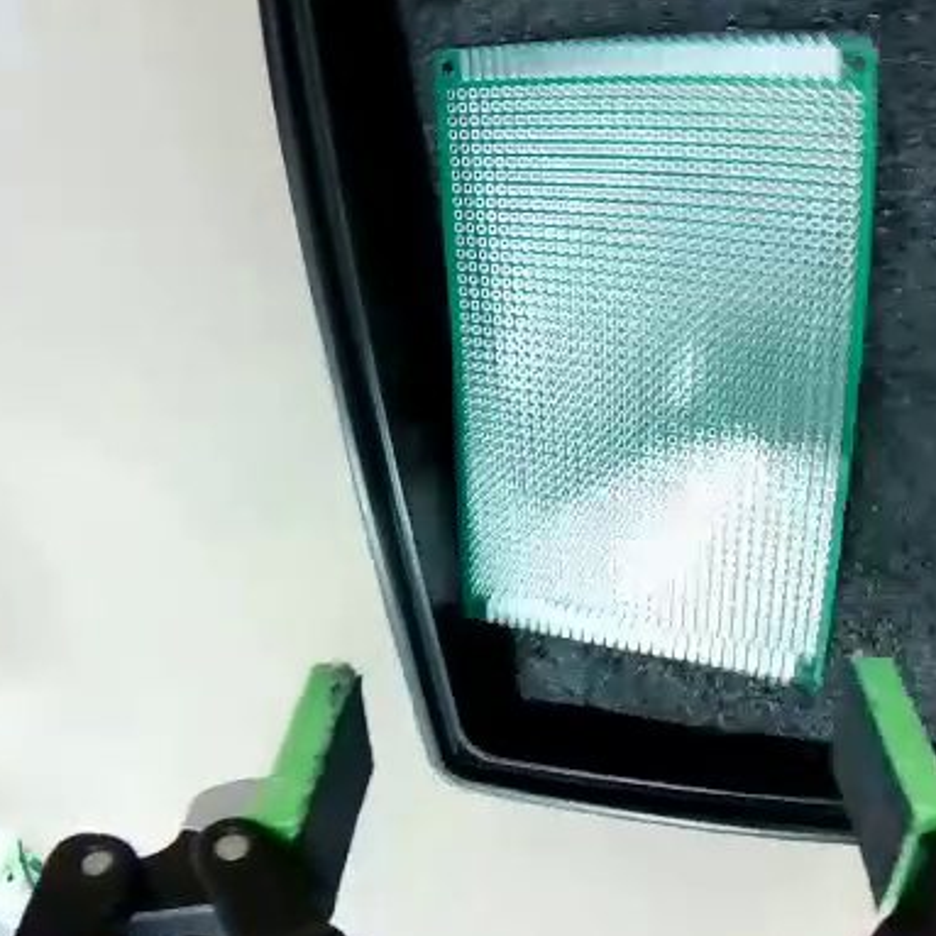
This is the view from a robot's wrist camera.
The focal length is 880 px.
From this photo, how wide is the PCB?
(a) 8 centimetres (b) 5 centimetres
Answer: a
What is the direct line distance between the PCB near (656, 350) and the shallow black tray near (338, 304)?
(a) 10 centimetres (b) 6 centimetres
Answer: b
